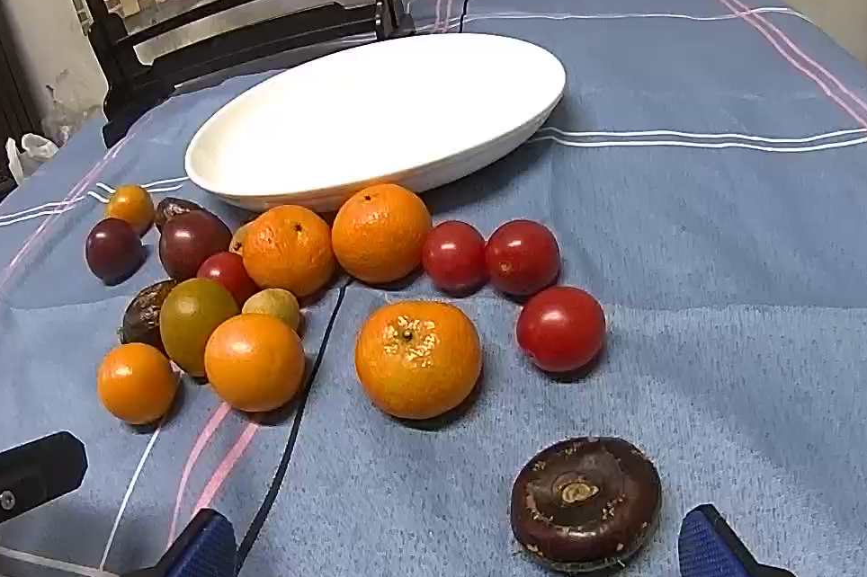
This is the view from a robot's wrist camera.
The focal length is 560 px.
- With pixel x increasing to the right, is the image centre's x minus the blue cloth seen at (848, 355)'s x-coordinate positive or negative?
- Negative.
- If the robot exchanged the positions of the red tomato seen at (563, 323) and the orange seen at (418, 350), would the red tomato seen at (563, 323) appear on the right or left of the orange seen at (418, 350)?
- Left.
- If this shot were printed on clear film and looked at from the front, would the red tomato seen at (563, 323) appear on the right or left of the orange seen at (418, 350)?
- Right.
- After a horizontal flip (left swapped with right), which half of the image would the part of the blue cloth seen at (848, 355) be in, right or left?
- Left.
